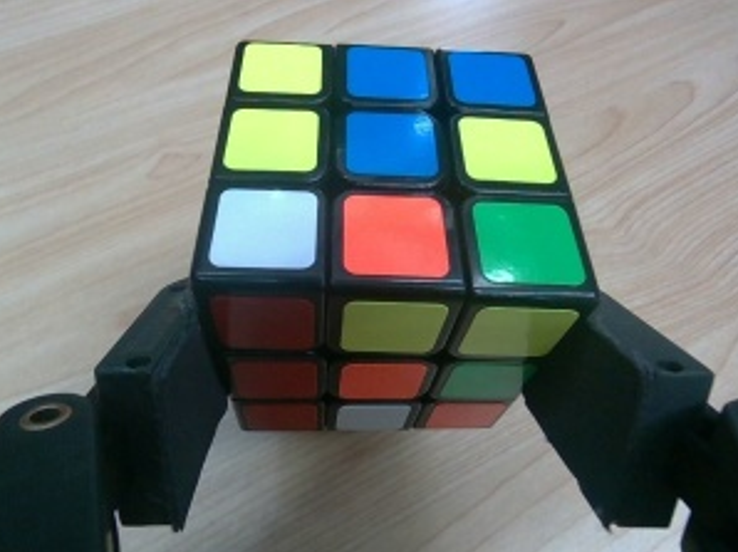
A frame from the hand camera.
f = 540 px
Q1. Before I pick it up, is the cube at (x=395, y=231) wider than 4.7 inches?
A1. Nope.

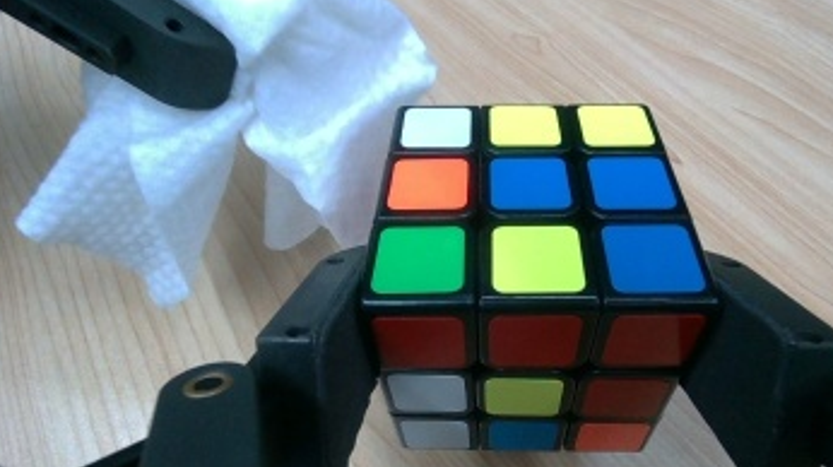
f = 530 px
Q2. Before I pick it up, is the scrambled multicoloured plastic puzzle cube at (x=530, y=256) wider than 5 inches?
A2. Nope.

